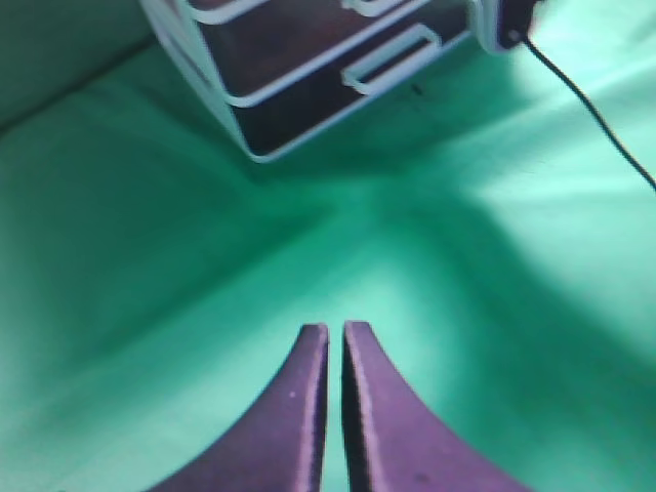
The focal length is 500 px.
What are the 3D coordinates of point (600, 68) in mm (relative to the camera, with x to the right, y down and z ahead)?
(293, -174, 548)

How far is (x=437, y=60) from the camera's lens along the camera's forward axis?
1.878 ft

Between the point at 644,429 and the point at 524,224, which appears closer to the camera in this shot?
the point at 644,429

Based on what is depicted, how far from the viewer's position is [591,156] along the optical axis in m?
0.505

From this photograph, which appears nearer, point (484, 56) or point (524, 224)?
point (524, 224)

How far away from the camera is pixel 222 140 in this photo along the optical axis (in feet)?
1.794

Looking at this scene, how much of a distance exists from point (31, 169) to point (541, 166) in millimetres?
535

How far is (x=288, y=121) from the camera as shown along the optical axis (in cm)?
50.0

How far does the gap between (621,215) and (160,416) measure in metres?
0.453

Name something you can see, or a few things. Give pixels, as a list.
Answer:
- thin black cable (589, 108)

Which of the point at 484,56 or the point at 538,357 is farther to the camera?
the point at 484,56

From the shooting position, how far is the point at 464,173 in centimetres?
50.5

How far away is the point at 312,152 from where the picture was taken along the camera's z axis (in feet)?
1.746

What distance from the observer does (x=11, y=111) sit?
1.879 feet

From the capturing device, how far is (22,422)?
17.13 inches

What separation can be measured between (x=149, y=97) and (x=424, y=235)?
0.351 m

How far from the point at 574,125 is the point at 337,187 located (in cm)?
25.0

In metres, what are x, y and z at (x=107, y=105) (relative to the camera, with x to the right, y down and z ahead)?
(-0.253, -0.143, 0.583)
